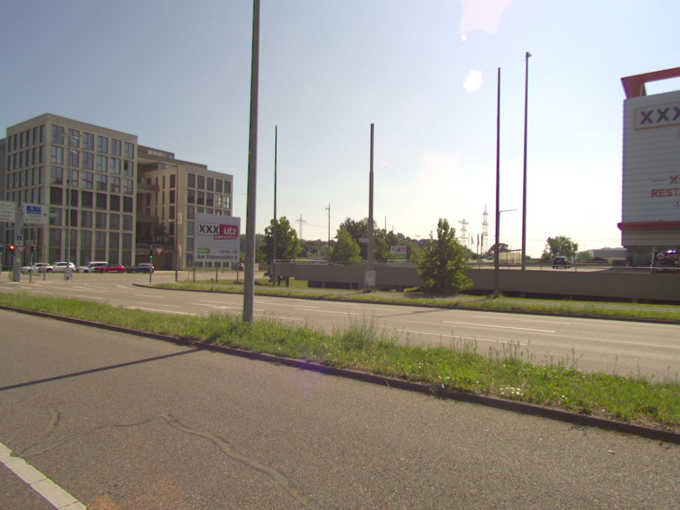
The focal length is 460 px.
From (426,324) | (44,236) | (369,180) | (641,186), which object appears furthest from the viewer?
(44,236)

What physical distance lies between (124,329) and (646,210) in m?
77.3

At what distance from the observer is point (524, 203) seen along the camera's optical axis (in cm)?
2837

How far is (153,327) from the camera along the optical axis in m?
9.18

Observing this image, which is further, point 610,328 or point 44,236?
point 44,236

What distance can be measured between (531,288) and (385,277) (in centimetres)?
979

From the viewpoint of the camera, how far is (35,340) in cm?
850

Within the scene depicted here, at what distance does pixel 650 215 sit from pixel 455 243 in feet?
190

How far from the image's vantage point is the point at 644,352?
865 centimetres

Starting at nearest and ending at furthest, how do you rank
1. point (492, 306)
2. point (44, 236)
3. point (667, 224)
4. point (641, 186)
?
point (492, 306)
point (667, 224)
point (641, 186)
point (44, 236)

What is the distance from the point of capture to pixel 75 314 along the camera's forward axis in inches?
449

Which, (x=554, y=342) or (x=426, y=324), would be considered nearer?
(x=554, y=342)

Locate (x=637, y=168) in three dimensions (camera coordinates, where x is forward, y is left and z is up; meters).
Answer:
(69.77, -43.43, 12.21)

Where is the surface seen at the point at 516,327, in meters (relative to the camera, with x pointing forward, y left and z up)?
(12.55, -4.68, -1.87)

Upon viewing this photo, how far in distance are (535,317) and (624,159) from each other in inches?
2633

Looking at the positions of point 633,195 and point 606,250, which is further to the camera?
point 606,250

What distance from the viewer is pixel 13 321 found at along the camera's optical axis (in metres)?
11.6

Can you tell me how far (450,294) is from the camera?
84.4 feet

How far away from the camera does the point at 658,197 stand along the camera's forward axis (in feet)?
224

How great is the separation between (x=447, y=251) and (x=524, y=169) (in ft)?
24.0

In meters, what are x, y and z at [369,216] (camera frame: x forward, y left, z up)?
(27.39, -1.71, 2.22)

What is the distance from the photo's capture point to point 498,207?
2348 centimetres

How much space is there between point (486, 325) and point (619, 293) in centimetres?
1633
